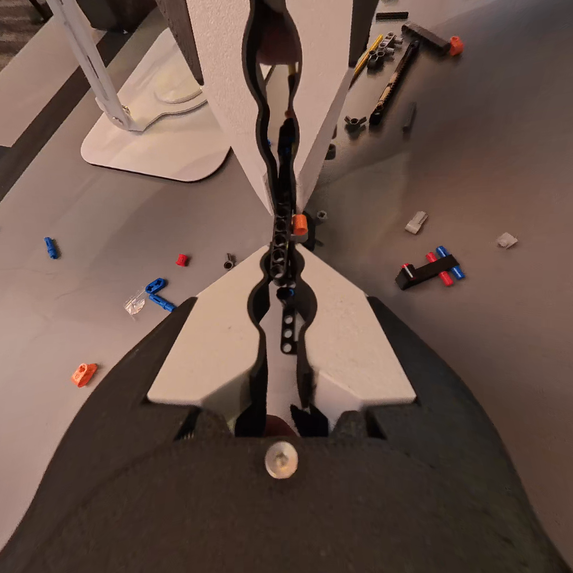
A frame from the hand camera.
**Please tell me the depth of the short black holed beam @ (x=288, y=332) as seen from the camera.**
17.1 cm

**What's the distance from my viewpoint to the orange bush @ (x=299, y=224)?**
13.4 cm

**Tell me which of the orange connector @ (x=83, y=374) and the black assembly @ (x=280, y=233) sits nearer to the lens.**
the black assembly

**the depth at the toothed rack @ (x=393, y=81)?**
22.5 cm

